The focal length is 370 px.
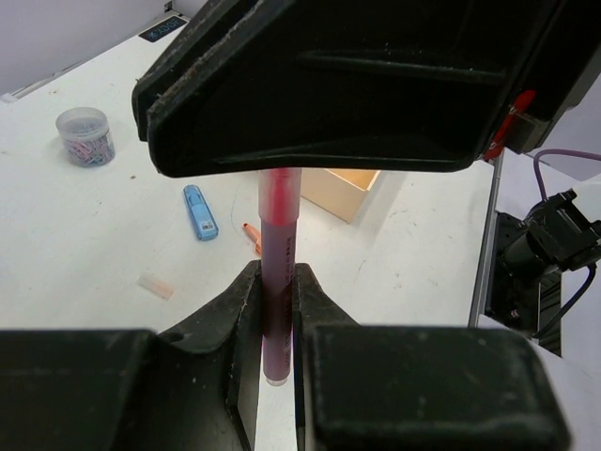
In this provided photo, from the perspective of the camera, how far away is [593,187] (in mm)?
398

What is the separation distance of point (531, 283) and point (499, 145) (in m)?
0.510

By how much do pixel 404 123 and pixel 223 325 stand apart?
0.226ft

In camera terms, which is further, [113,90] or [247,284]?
[113,90]

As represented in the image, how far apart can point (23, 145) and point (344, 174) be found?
43.8cm

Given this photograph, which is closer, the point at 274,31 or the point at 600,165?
the point at 274,31

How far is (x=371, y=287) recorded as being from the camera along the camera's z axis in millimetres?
474

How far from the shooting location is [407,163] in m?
0.103

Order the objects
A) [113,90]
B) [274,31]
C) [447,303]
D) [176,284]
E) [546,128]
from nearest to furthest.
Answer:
[274,31], [546,128], [176,284], [447,303], [113,90]

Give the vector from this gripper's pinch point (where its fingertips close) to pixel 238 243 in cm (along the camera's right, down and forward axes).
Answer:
(-6.4, 0.2, 31.9)

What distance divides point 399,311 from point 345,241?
11.6cm

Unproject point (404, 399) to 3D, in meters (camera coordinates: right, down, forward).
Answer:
(0.009, 0.014, 0.031)

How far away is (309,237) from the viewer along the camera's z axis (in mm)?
499

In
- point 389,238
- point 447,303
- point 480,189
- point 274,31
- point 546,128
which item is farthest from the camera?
point 480,189

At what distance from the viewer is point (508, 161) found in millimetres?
690

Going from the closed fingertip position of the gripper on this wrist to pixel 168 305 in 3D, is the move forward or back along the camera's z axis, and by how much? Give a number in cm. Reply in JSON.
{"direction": "forward", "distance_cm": 25.5}

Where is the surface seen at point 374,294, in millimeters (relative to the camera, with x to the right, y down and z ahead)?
(103, 83, 469)

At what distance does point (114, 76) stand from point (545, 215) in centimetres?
65.9

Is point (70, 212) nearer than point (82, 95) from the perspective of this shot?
Yes

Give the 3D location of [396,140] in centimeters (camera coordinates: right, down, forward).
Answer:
(2.8, -2.4, 10.0)

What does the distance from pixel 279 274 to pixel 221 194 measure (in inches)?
15.76

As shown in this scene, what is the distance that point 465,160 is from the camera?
10.1 centimetres

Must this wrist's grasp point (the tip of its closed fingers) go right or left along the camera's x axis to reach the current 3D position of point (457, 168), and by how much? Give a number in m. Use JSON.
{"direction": "right", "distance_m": 0.052}

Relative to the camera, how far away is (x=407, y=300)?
475mm

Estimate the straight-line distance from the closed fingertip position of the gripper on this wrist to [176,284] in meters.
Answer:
0.304

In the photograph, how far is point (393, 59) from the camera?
0.279 ft

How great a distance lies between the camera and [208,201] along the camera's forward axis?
49.6 centimetres
